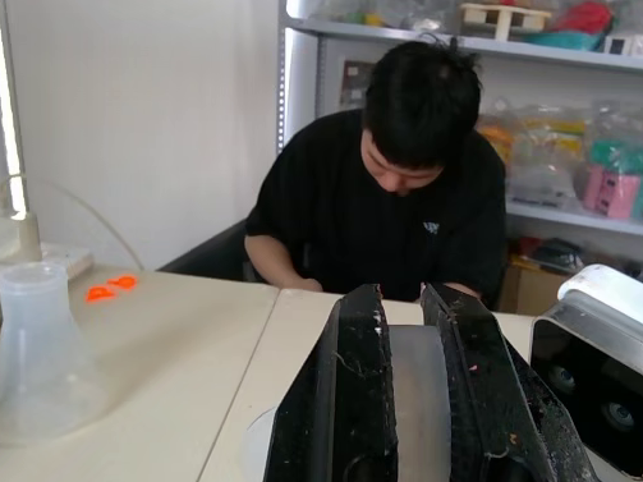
Prompt: distance from camera to the spot at pixel (455, 232)?
Response: ~93.4 cm

Prompt: As seen in the photo, which lies farther from the camera: the spot at pixel (419, 128) or the spot at pixel (352, 386)?
Response: the spot at pixel (419, 128)

Prompt: Estimate depth: the spot at pixel (446, 178).
Response: ~90.4 cm

Prompt: Of the spot at pixel (468, 342) and the spot at pixel (486, 229), which is a longer way from the camera?
Response: the spot at pixel (486, 229)

Prompt: Camera distance of the spot at pixel (307, 186)?
Response: ~95.6 cm

